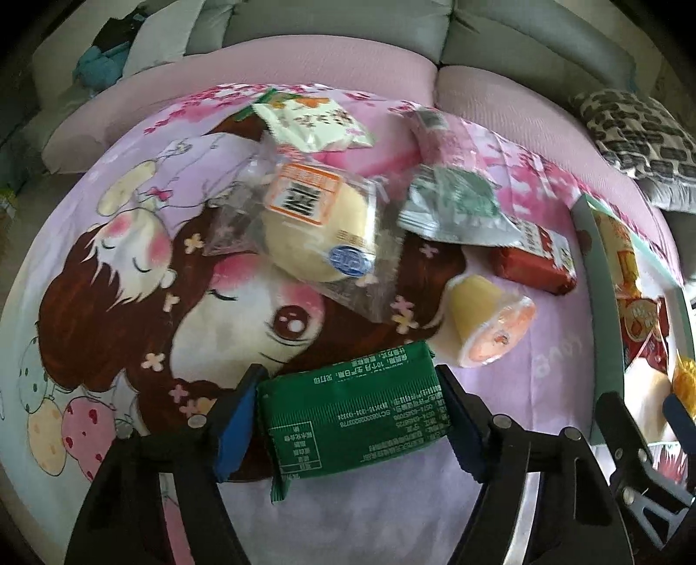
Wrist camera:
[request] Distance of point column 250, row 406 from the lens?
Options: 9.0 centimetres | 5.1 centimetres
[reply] 9.0 centimetres
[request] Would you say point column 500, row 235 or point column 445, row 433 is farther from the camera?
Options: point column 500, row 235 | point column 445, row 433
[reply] point column 500, row 235
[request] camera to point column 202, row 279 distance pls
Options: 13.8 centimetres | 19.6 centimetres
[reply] 13.8 centimetres
